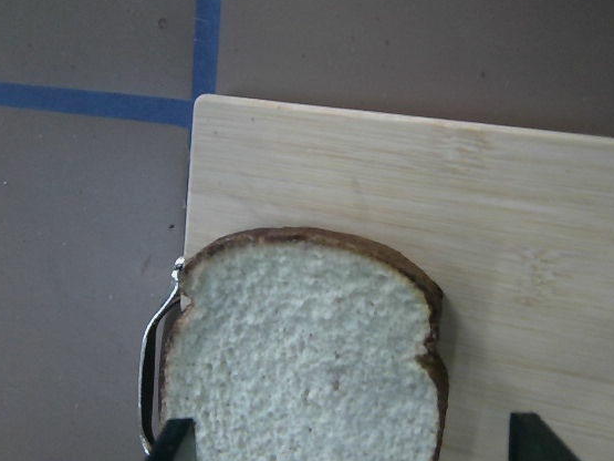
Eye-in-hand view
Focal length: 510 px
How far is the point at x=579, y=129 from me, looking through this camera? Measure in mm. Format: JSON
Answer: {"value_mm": 161}
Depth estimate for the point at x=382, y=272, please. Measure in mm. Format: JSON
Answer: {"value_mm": 160}
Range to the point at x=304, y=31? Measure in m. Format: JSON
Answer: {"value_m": 0.181}
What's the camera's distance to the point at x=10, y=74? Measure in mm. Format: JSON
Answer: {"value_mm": 220}
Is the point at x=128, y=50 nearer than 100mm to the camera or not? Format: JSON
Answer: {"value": false}
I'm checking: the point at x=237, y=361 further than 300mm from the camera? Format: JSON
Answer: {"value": false}
